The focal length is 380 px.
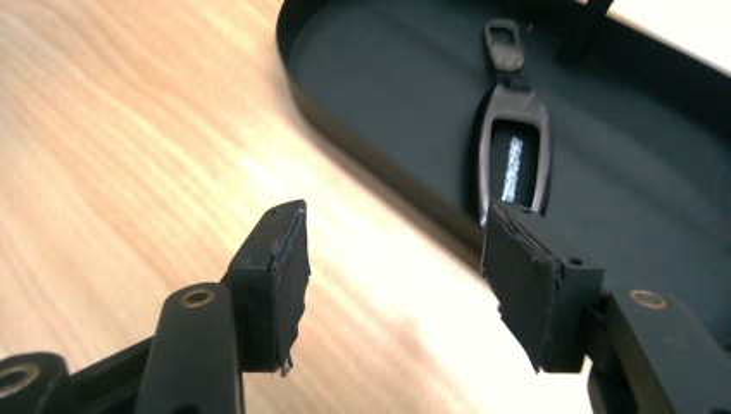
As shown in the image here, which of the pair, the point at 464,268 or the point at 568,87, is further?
the point at 568,87

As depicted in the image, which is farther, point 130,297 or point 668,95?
point 668,95

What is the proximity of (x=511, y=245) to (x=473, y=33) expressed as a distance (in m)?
0.204

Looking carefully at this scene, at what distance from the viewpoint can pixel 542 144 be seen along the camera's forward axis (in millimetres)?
192

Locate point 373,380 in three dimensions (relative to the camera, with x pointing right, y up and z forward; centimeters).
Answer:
(0.4, -7.5, 16.2)

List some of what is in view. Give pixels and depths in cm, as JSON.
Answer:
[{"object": "slim black key fob", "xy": [516, 156], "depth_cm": 19.4}]

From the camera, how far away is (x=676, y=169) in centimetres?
20.1

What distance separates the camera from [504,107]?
0.660 ft

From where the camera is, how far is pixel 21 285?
0.180 metres

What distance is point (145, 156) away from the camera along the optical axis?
0.210 meters

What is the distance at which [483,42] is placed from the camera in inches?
9.52

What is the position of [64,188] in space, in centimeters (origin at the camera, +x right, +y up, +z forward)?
(-16.3, 1.0, 20.2)

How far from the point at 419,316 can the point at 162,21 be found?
255 millimetres

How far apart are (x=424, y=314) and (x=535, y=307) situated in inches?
3.98

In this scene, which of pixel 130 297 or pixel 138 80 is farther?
pixel 138 80

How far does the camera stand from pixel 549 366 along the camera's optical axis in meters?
0.074

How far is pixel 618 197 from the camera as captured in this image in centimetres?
19.5

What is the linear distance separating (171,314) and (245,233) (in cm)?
13.2
